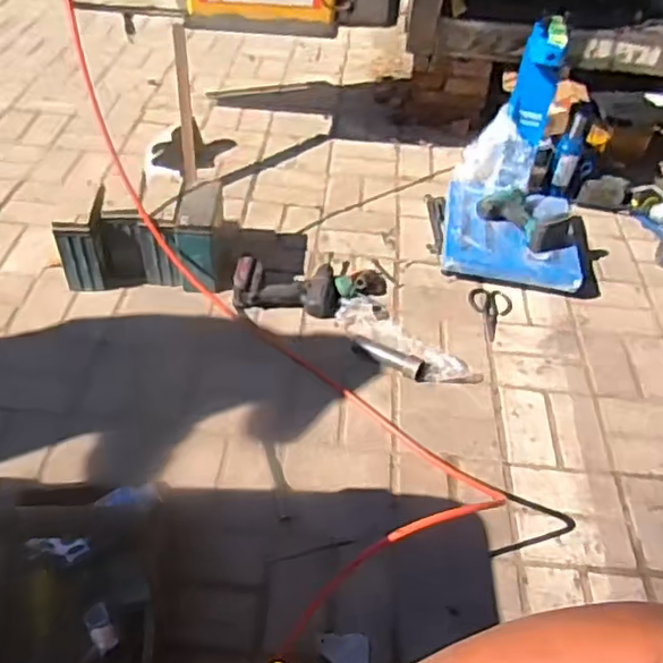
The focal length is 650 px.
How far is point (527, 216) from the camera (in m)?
1.469
